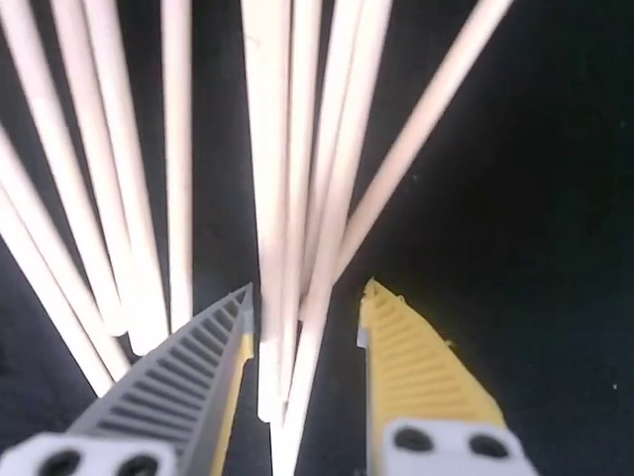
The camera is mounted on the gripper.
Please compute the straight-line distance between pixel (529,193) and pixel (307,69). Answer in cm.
6.7

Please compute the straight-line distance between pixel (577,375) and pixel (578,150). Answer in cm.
7.3

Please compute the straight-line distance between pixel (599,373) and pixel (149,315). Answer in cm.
14.1

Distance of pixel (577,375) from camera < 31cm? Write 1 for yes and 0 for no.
1

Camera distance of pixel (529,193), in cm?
12.0

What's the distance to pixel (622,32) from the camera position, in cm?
10.4

